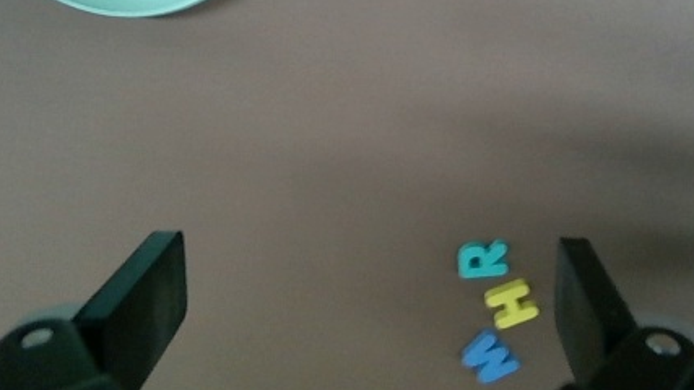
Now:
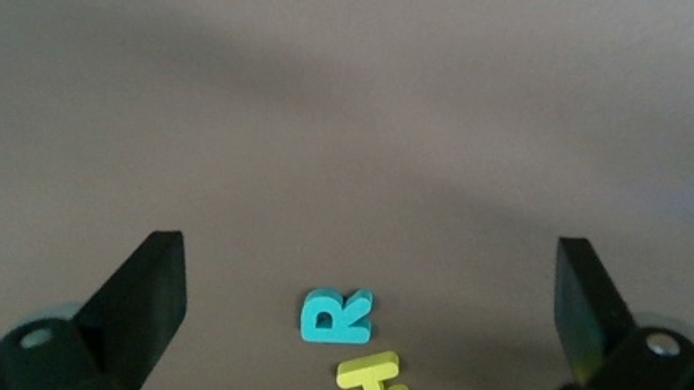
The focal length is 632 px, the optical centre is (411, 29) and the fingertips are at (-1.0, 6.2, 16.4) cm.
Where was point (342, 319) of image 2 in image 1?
[487, 260]
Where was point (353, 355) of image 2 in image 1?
[496, 283]
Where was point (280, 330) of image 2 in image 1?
[445, 273]
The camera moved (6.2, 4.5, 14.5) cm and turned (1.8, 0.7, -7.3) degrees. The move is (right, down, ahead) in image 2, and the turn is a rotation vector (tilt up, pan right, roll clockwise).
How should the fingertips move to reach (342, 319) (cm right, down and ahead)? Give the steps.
In image 1: (487, 260)
Lens distortion: small
Corrected for the turn = (487, 260) rotated by (-1.8, -0.7, 7.3) degrees = (449, 290)
Disparity in x = 449 − 342 = 107 px
Pixels from centre = 449 − 411 = 38 px
Depth = (focal length × move right − pixels from centre × move ahead) / disparity = (632 × 6.2 − 38 × 14.5) / 107 = (3918.4 − 551) / 107 = 3367.4 / 107 = 31.5 cm
Right of the camera = (x − centre x) × depth / focal length = (342 − 411) × 31.5 / 632 = -3.4 cm
Down from the camera = (y − centre y) × depth / focal length = (319 − 29) × 31.5 / 632 = 14.5 cm
Offset = (right, down, depth) − fingertips = (-3.4, 14.5, 31.5) − (-1.0, 6.2, 16.4) = (-2.4, 8.3, 15.1) cm
Would closing now pinch that exact spot? no
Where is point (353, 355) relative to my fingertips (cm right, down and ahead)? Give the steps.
In image 1: (496, 283)
Lens distortion: small
Corrected for the turn = (496, 283) rotated by (-1.8, -0.7, 7.3) degrees = (455, 314)
Disparity in x = 455 − 353 = 102 px
Pixels from centre = 455 − 411 = 44 px
Depth = (focal length × move right − pixels from centre × move ahead) / disparity = (632 × 6.2 − 44 × 14.5) / 102 = (3918.4 − 638) / 102 = 3280.4 / 102 = 32.2 cm
Right of the camera = (x − centre x) × depth / focal length = (353 − 411) × 32.2 / 632 = -3.0 cm
Down from the camera = (y − centre y) × depth / focal length = (355 − 29) × 32.2 / 632 = 16.6 cm
Offset = (right, down, depth) − fingertips = (-3.0, 16.6, 32.2) − (-1.0, 6.2, 16.4) = (-2.0, 10.4, 15.8) cm
Would closing now pinch that exact spot? no
